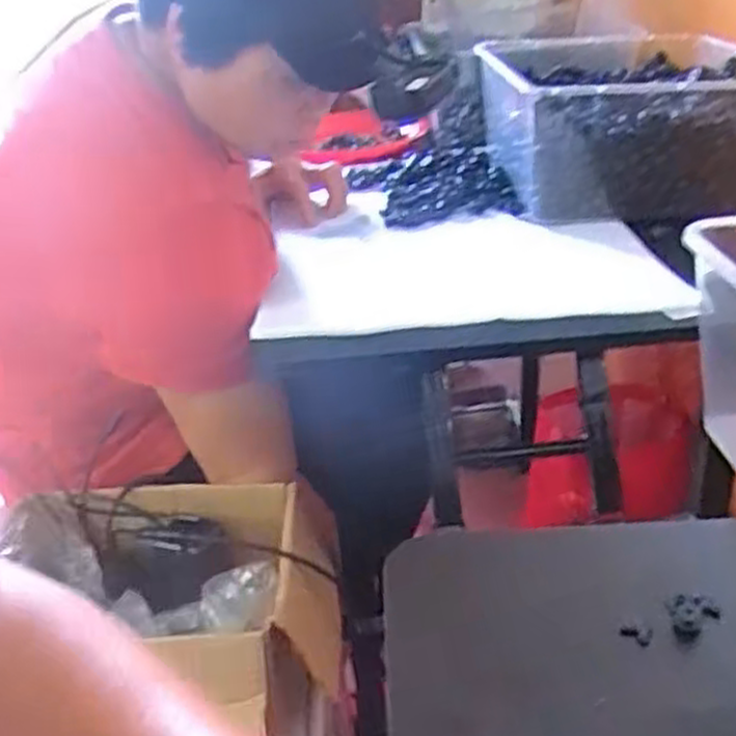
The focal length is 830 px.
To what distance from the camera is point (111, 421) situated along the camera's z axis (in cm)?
83.7

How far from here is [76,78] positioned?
70.9 cm

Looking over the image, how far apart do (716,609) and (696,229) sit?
0.712ft

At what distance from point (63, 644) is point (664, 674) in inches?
11.07

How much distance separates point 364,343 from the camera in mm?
700

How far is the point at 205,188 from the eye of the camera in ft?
2.35

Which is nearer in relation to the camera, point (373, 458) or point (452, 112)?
point (373, 458)

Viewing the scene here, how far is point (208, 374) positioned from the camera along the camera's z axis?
76.2 centimetres

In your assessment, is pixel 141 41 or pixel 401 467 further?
pixel 401 467

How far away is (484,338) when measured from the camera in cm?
69.3

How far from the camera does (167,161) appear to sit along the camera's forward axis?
28.05 inches

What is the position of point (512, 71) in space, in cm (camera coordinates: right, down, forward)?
(19.2, -39.6, 110.9)

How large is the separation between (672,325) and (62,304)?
0.54 m

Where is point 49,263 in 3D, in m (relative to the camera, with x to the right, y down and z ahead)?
(-0.292, -0.096, 0.746)

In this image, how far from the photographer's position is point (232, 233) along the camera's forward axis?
735 mm

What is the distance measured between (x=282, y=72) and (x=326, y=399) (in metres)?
0.29

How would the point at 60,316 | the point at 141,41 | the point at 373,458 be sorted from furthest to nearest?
the point at 373,458 > the point at 60,316 > the point at 141,41

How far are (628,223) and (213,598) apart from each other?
0.56 m

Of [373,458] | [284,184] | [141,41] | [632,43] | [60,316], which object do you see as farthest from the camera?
[632,43]

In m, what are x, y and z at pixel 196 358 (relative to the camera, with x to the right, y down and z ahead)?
(-0.158, -0.009, 0.759)

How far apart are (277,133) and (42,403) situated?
36.1cm

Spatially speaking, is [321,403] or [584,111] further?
[584,111]

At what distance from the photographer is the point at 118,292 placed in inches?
29.32
